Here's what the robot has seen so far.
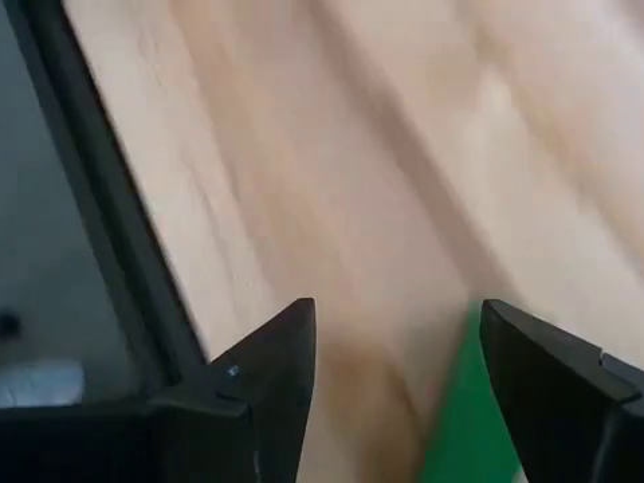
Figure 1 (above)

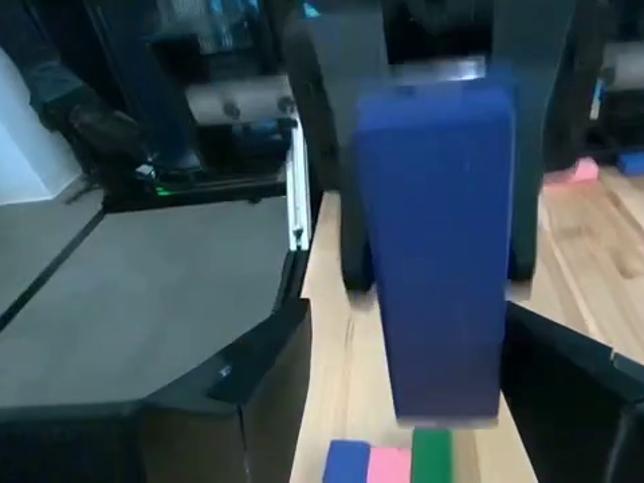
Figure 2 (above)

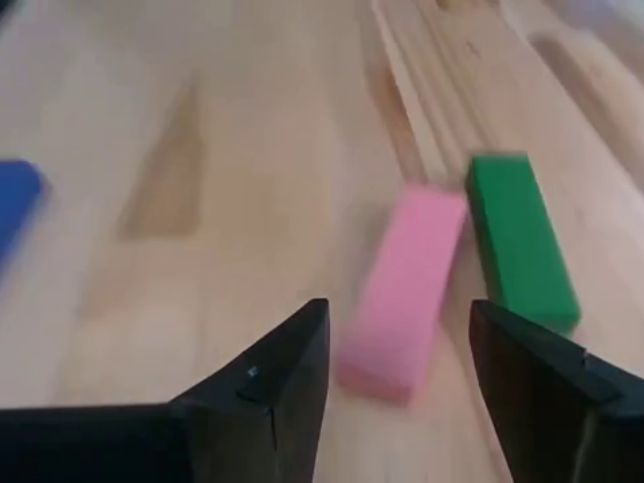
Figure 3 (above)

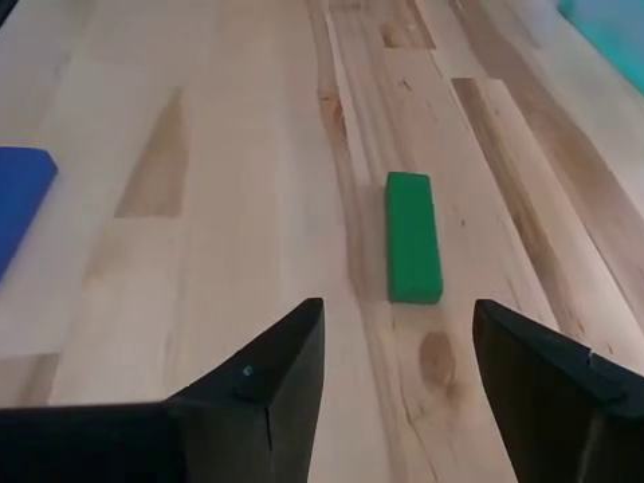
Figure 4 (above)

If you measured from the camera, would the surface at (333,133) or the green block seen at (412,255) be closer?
the green block seen at (412,255)

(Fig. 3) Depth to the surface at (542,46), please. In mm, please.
approximately 245 mm

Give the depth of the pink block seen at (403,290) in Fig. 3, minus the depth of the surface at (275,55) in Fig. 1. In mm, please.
-30 mm

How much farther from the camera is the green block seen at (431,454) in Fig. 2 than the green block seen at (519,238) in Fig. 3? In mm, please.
99 mm

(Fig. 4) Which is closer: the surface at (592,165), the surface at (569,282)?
the surface at (569,282)

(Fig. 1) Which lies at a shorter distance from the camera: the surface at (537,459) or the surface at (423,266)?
the surface at (537,459)

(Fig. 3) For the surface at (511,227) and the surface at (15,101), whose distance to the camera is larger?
the surface at (15,101)

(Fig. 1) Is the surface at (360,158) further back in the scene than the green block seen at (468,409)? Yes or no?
yes

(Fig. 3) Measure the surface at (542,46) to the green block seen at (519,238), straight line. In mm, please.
approximately 166 mm

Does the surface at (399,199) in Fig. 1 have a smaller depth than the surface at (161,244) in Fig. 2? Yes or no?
yes

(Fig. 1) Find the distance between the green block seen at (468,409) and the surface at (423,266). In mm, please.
approximately 45 mm

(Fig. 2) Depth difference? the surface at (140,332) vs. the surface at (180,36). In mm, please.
approximately 1500 mm

